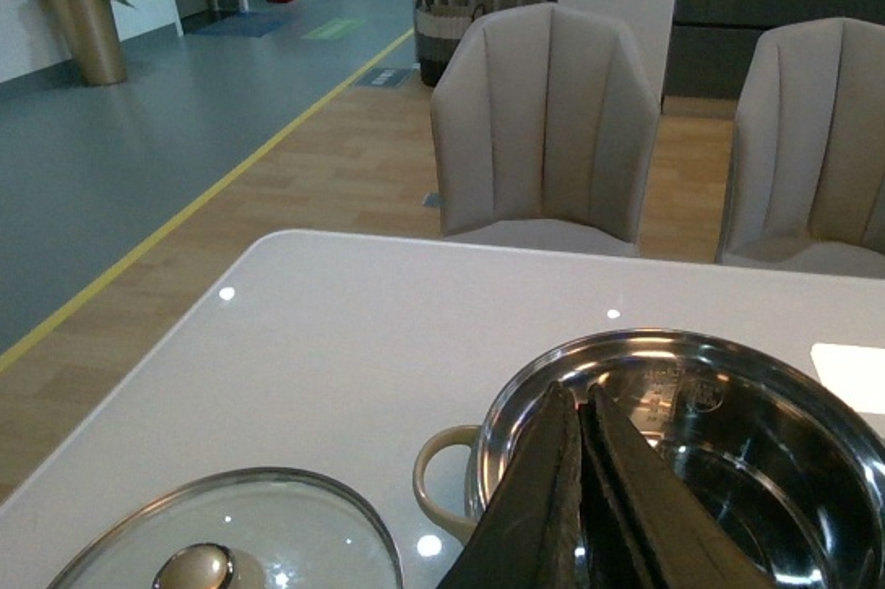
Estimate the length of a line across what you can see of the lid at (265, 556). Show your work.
Real size: about 22.6 cm
Opposite edges: (74, 558), (396, 555)
Size in pixels = sqrt((396 - 74)^2 + (558 - 555)^2) = 322 px
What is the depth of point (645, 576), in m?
0.066
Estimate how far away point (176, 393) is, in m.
0.615
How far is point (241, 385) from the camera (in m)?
0.629
